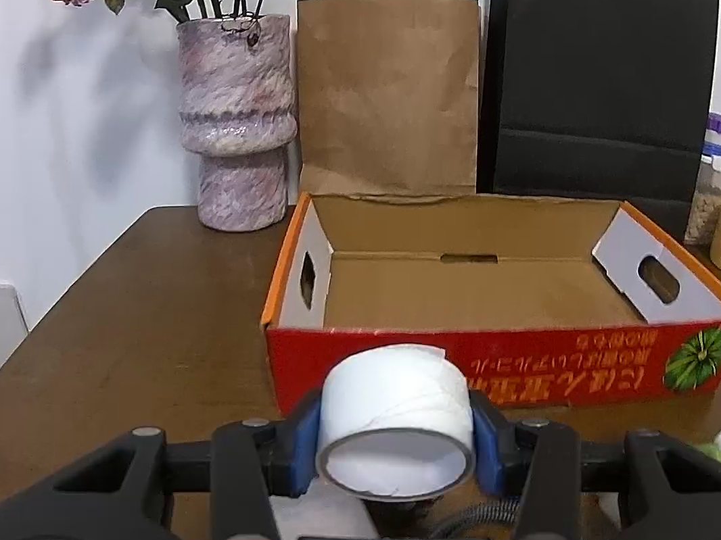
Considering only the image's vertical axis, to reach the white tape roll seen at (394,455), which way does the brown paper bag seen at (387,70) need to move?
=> down
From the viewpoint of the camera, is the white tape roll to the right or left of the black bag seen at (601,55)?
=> left
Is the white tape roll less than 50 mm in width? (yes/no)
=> yes
